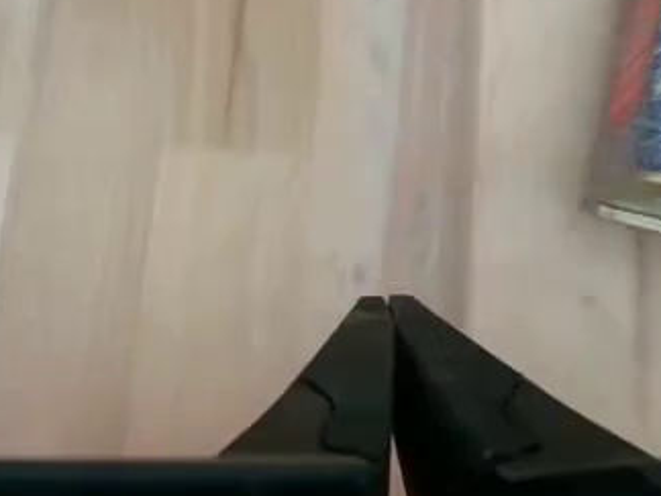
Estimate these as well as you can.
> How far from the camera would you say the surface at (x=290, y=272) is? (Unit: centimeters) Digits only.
18.5
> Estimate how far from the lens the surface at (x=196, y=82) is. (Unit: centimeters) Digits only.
19.3
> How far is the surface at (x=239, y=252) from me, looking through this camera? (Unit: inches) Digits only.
7.4
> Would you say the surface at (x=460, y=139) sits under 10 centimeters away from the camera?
nope
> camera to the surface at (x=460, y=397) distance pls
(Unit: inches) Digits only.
2.8
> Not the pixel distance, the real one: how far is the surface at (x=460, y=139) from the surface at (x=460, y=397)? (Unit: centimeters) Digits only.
12.3
